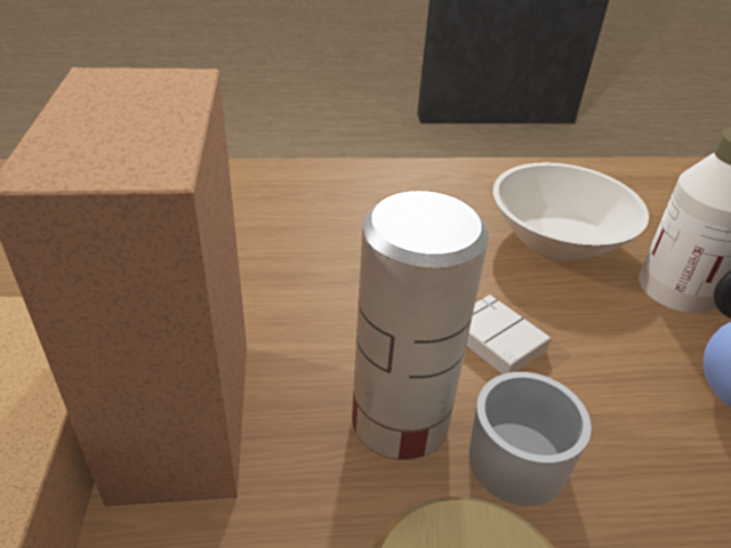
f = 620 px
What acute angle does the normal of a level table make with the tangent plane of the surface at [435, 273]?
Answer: 2 deg.
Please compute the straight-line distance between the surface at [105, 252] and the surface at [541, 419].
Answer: 236 mm.
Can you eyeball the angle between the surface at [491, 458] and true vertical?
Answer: 3 deg.
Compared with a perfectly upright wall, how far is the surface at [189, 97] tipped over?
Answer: 90 deg.
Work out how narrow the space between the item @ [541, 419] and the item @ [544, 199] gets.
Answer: 134 mm.
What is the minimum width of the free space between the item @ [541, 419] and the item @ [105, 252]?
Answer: 117 mm.
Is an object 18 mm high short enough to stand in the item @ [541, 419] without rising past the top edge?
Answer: Yes.
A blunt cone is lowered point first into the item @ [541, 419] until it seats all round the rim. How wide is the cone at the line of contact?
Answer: 47 mm.
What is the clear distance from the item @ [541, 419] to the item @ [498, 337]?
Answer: 32 mm.
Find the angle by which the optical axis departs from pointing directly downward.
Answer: 51 deg.
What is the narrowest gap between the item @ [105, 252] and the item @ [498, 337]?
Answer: 127 mm.
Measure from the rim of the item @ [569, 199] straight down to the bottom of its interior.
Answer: 28 mm.
